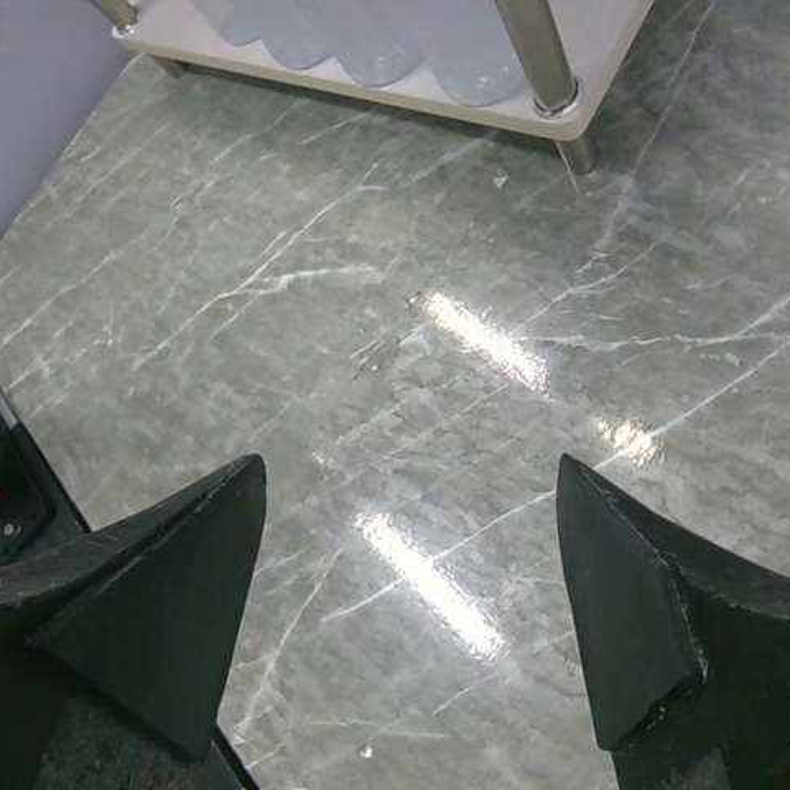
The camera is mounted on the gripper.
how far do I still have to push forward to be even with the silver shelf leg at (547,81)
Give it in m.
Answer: 0.283 m
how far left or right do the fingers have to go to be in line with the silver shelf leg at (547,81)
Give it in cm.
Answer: 6.8 cm right
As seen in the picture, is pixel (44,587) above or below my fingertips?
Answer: below
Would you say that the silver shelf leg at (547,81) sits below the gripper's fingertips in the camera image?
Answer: no
